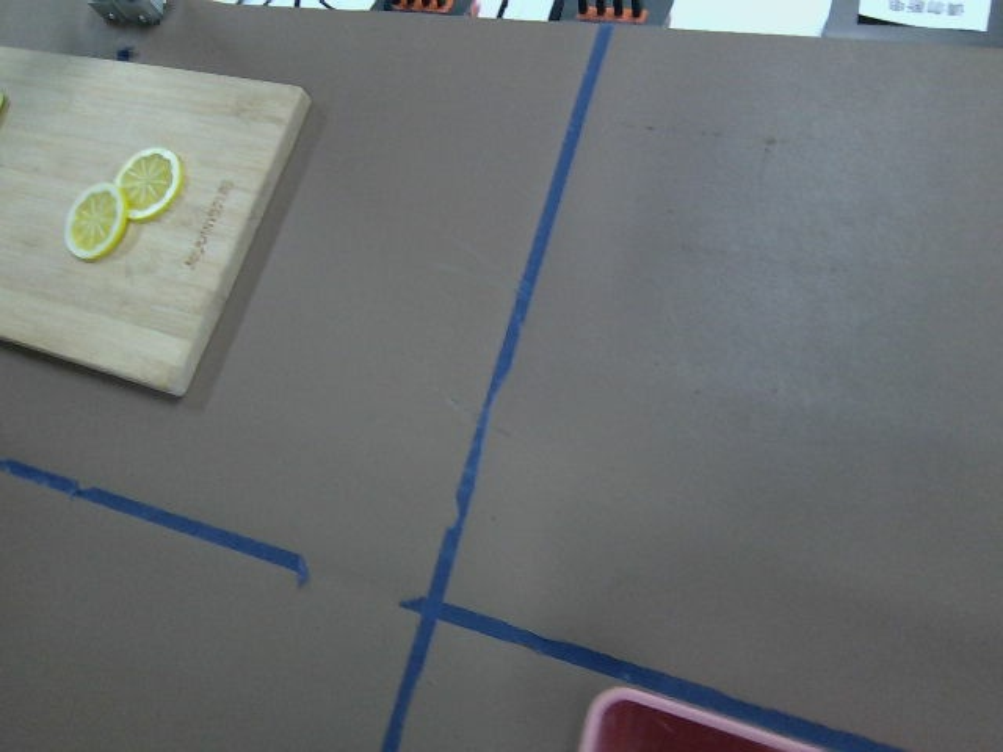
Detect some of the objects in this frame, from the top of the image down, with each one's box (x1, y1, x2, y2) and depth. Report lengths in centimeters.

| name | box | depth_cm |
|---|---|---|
| wooden cutting board | [0, 47, 309, 395] | 50.6 |
| yellow lemon slice | [114, 147, 183, 221] | 53.9 |
| yellow lemon slice | [64, 183, 127, 262] | 53.7 |

